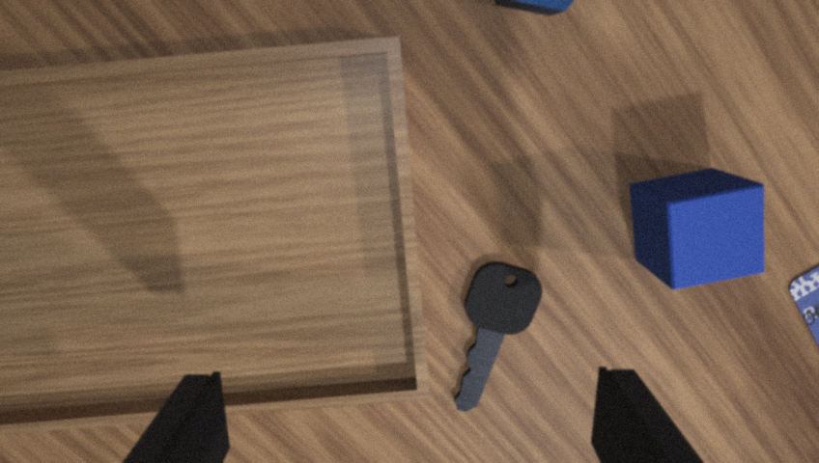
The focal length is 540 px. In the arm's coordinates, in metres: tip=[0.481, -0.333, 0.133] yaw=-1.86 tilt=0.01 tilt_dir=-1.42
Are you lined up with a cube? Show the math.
Cube: at (698, 227)
Spot straight below the gripper: (407, 340)
Error right in the image ≈ 0.072 m
Error up in the image ≈ 0.041 m
Image right, in the arm's axes = (cos(yaw), sin(yaw)) = (cos(-1.86), sin(-1.86)) = (-0.285, -0.958)
Image up, in the arm's axes = (-sin(yaw), cos(yaw)) = (0.958, -0.285)
Move = error right × image right + error up × image up = 0.072 × (-0.285, -0.958) + 0.041 × (0.958, -0.285) = (0.019, -0.081) m
Goal = tip + move = (0.481, -0.333) + (0.019, -0.081) = (0.500, -0.414) m
Distance to move = √(0.019² + (-0.081)²) = 0.083 m
Lined up (within 0.02 m)? 0.083 ≥ 0.02, so no
